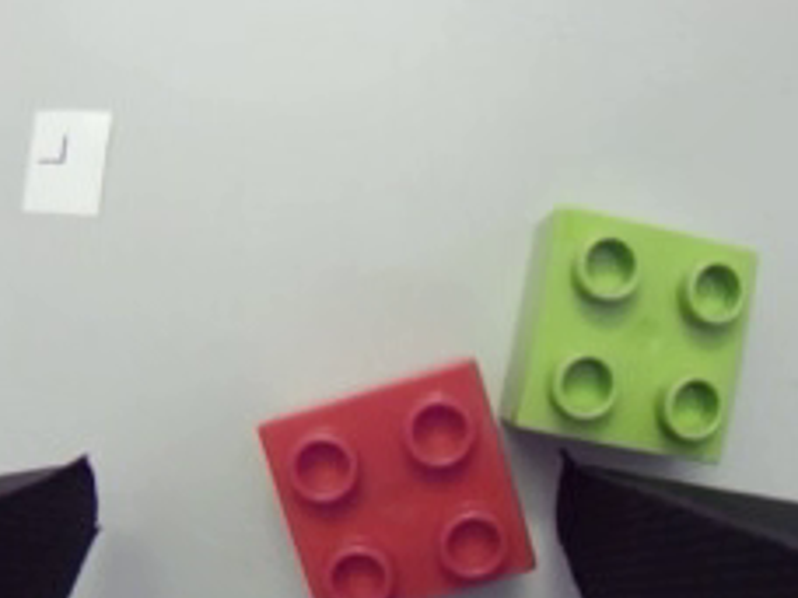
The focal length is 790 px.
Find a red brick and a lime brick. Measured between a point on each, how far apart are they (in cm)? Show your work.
Red brick: pixel (400, 491), depth ≈ 10.4 cm
Lime brick: pixel (642, 333), depth ≈ 10.2 cm
Gap in the image plane ≈ 3.9 cm
Depth gap = 10.4 - 10.2 = 0.2 cm
Straight-line distance = √(gap in the image plane² + depth gap²) = √(3.9² + 0.2²) = 3.9 cm
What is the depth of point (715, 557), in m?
0.067
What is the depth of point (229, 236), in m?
0.129
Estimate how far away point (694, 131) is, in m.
0.123
